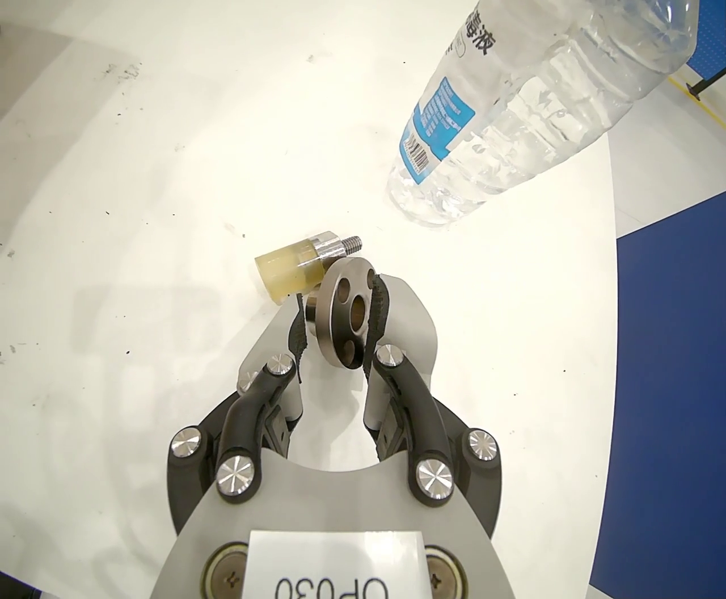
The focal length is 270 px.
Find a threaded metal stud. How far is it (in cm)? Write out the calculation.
Pixel: (298, 264)
Opposite edges: (263, 282), (361, 245)
Span in the image = sqrt((361 - 263)^2 + (282 - 245)^2) = 105 px
True span: about 6.0 cm
Distance from the camera = focal length * true span / span in the image = 270 * 6.0 / 105 = 15.4 cm
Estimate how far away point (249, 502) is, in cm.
5.8
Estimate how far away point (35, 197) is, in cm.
15.6
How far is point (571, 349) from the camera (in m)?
0.19
